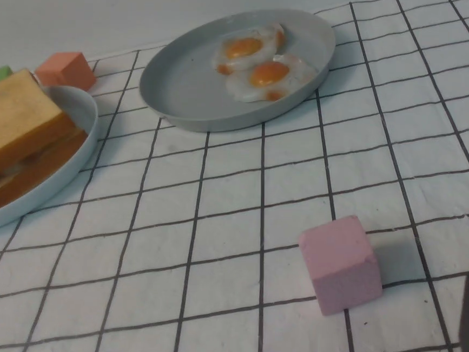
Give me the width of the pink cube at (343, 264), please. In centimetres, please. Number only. 3.4
